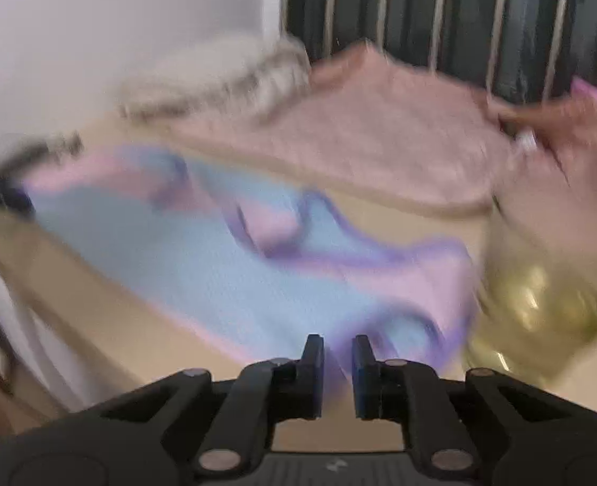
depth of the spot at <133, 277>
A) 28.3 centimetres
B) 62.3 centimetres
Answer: A
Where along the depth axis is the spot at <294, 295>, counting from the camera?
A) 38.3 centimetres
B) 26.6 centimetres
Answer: B
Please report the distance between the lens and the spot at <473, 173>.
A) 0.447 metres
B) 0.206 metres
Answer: A
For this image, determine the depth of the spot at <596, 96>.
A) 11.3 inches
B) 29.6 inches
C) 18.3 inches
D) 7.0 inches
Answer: C
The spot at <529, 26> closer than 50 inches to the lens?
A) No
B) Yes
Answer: B
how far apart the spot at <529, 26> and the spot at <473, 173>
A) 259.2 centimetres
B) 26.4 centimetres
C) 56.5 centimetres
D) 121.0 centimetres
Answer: C
